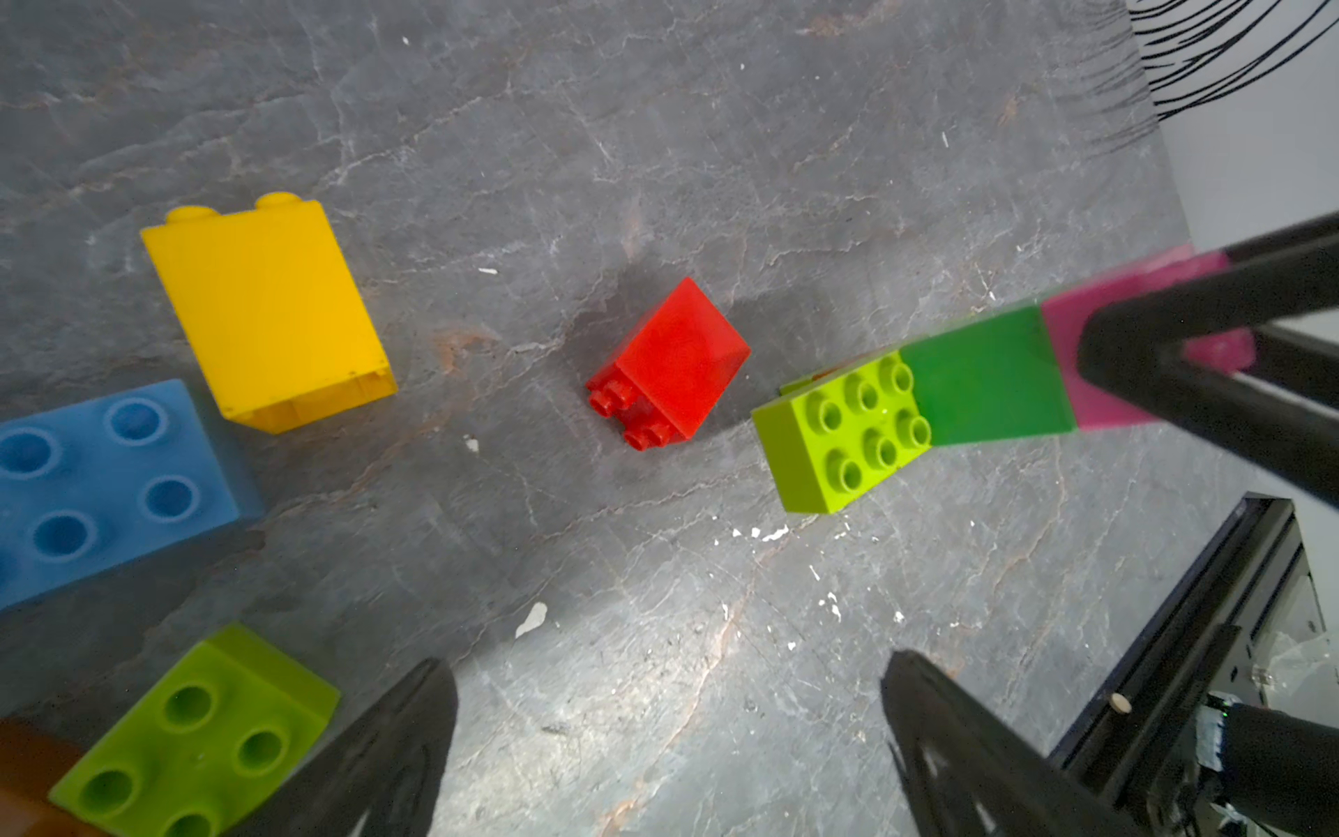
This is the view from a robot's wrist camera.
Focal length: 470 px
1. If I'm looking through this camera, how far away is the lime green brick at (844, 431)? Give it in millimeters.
Looks like 133 mm.
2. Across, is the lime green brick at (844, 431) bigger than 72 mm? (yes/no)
No.
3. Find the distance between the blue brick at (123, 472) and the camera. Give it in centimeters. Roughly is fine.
Looks like 10 cm.
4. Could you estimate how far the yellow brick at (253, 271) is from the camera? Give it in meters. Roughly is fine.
It's roughly 0.10 m from the lens.
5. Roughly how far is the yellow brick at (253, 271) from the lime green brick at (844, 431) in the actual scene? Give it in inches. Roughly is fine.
The distance is about 6 in.
